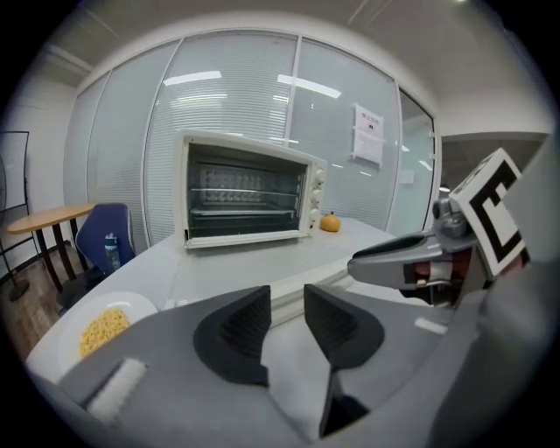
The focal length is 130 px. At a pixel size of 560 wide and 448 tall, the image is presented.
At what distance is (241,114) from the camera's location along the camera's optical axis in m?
0.70

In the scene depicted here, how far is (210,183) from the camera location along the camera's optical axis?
1.467 ft

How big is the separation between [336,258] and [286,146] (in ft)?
2.49

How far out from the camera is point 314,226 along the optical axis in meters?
0.44

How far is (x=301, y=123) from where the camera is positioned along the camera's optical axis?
0.77 metres

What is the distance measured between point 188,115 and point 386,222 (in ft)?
6.14

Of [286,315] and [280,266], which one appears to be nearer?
[286,315]

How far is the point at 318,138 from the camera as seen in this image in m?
0.81

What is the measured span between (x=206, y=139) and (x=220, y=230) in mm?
225

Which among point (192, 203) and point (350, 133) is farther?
point (350, 133)

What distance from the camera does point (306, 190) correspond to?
15.23 inches

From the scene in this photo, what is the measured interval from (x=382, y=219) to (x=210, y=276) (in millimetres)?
1399

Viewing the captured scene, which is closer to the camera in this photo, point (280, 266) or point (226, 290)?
point (226, 290)

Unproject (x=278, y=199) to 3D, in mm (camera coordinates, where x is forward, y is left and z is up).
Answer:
(517, 12, 94)

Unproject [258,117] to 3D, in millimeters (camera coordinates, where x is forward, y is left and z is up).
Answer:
(721, 151, 687)

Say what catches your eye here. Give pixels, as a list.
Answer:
- handle bar [301,293]

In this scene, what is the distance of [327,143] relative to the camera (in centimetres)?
83.1

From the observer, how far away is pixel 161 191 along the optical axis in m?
0.74
